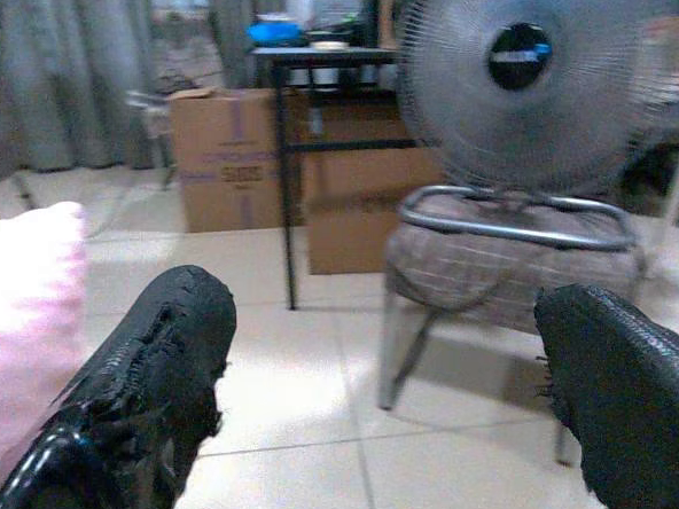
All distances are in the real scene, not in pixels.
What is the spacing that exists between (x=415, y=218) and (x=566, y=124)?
289mm

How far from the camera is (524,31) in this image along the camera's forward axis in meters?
0.701

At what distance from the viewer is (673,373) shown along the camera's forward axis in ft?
0.212

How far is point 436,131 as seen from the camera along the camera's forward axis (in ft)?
2.821

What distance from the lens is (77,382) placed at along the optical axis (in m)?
0.065

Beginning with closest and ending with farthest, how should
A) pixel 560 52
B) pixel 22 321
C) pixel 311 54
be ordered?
pixel 22 321, pixel 560 52, pixel 311 54

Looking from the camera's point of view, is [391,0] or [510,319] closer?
[510,319]

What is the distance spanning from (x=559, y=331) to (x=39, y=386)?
0.970 ft

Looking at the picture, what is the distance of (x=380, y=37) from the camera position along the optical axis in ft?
4.178

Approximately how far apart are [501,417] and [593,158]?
0.551 metres

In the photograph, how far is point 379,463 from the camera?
88.4 centimetres

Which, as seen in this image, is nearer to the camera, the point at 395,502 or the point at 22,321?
the point at 22,321

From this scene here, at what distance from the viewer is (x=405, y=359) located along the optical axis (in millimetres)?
1154

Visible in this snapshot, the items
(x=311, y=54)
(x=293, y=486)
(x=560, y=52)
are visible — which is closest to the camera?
(x=560, y=52)

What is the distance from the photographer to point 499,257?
2.445 ft

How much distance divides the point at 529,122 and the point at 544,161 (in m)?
0.087

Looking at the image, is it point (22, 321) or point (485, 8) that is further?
point (485, 8)

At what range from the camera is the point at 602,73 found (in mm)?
698

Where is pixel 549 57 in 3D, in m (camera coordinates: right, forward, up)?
(0.316, 0.691, 0.296)

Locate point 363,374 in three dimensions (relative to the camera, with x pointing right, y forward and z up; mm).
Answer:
(56, 1111, -287)

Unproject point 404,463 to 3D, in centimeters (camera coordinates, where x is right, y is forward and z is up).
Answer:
(12.3, 88.2, -39.9)

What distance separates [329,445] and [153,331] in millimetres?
930

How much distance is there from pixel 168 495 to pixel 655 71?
0.873 meters
